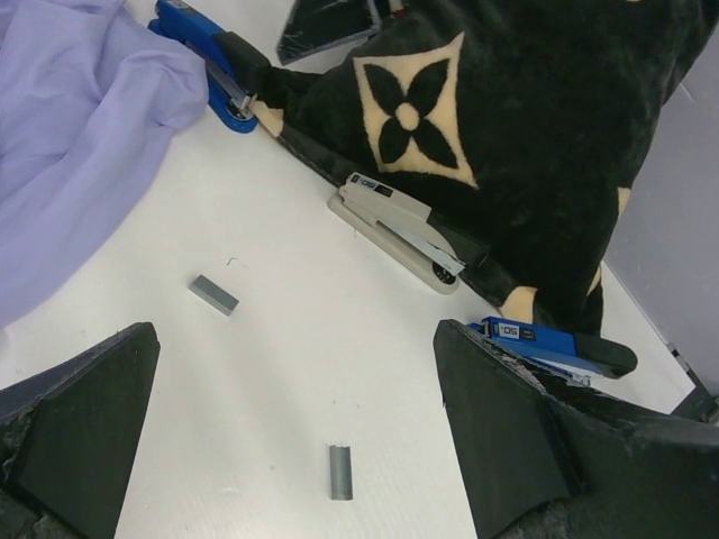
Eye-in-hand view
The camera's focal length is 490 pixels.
Of the pale grey long stapler at pixel column 384, row 213 and the blue stapler at pixel column 580, row 356, the manipulator's fingertips sit nearer to the pale grey long stapler.
